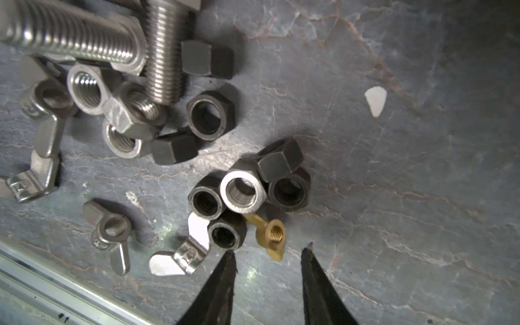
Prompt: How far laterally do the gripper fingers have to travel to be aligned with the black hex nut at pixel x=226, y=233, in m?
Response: 0.024 meters left

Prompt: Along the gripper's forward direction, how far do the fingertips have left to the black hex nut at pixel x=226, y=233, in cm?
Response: 2.1 centimeters

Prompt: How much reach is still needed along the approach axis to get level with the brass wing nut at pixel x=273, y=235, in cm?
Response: 1.2 centimeters

